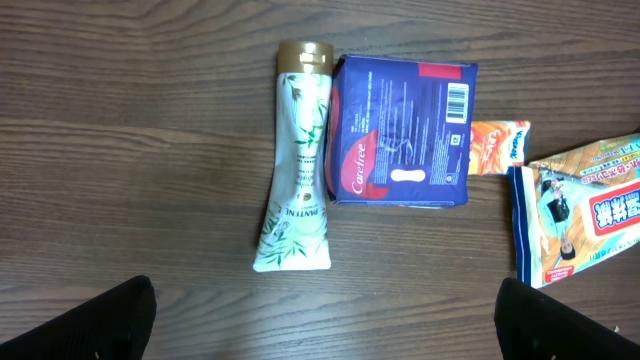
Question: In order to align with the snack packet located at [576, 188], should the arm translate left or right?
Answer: Right.

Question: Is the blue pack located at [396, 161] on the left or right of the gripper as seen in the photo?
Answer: Right.

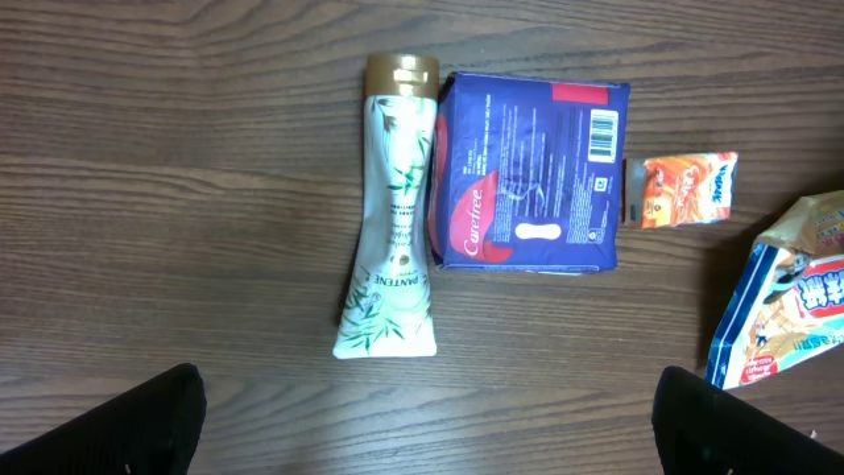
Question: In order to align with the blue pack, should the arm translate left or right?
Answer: Right.

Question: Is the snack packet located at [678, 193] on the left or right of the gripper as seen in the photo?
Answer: Right.

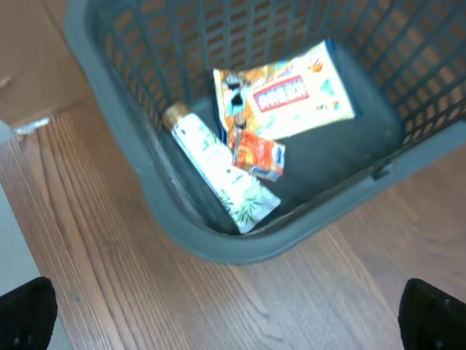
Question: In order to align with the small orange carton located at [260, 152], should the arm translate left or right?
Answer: Right.

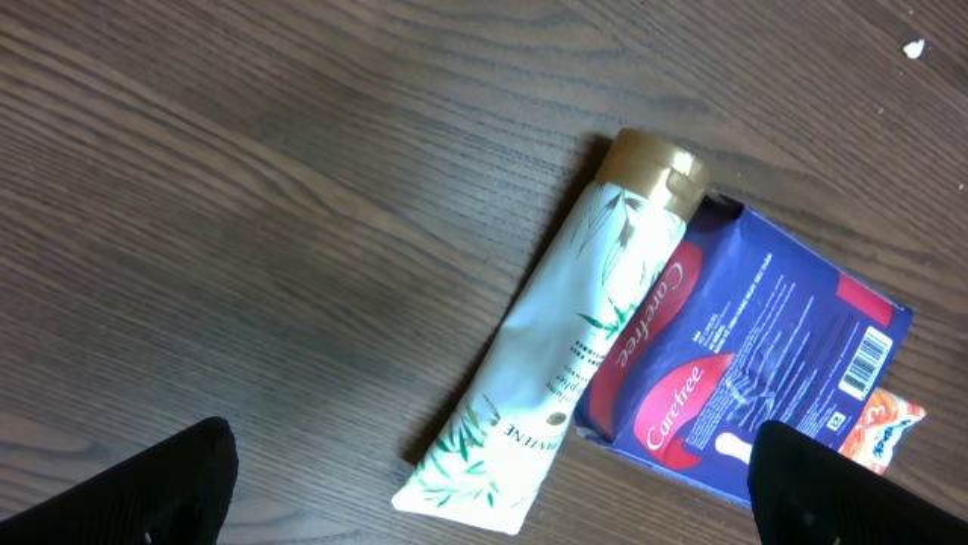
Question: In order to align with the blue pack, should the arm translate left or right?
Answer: Right.

